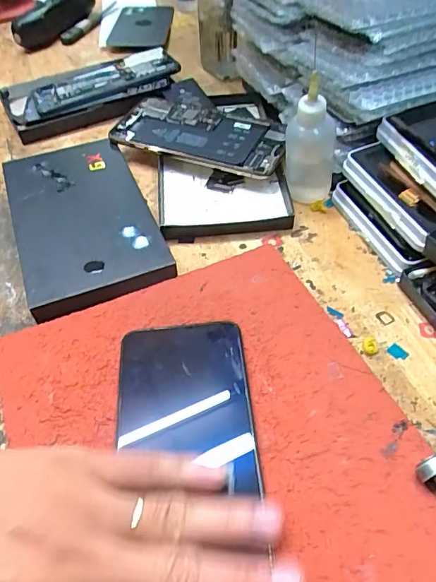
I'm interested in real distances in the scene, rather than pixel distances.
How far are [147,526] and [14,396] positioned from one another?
0.12 meters

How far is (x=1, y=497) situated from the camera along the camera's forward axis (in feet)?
0.64

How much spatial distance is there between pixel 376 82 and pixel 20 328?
28.8cm

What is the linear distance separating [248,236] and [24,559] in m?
0.24

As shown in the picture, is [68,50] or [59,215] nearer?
[59,215]

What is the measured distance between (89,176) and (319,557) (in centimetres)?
31.5

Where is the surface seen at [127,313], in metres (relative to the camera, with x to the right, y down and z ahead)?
(-0.060, 0.015, 0.303)

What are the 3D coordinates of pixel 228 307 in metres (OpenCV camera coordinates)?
(0.007, 0.011, 0.300)

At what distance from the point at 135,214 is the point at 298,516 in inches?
9.08

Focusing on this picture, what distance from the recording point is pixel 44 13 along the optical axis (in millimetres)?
495

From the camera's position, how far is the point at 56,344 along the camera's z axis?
0.942 ft

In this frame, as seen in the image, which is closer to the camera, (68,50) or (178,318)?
(178,318)

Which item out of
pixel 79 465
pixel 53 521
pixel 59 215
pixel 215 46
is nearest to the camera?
pixel 53 521

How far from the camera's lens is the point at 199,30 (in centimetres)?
50.8

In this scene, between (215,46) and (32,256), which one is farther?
(215,46)

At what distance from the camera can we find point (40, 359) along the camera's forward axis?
281mm

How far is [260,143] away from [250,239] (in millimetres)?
89

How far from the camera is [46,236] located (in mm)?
329

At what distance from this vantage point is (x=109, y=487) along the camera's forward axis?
209 mm

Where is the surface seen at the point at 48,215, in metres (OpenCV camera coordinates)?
(-0.128, -0.057, 0.343)

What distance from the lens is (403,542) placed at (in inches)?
8.29

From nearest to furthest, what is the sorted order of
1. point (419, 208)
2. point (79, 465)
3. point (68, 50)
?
point (79, 465), point (419, 208), point (68, 50)

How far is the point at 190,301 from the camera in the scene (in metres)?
0.31
